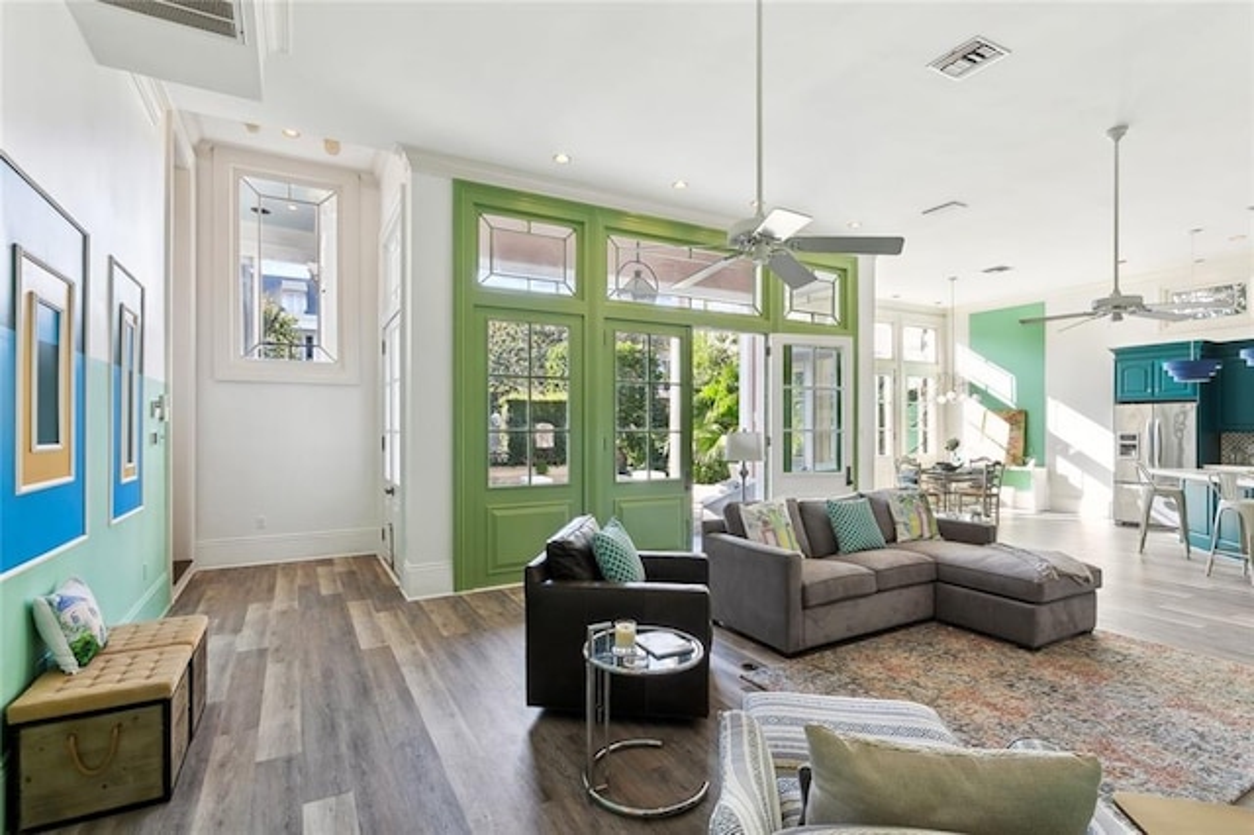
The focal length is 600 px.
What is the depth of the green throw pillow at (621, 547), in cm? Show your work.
Edges: (609, 519), (636, 582)
Real span ~ 34.5 cm
Span in pixels = sqrt((636 - 609)**2 + (582 - 519)**2) = 69 px
Distance from the camera = focal length * real span / span in pixels = 600 * 34.5 / 69 = 300.0 cm
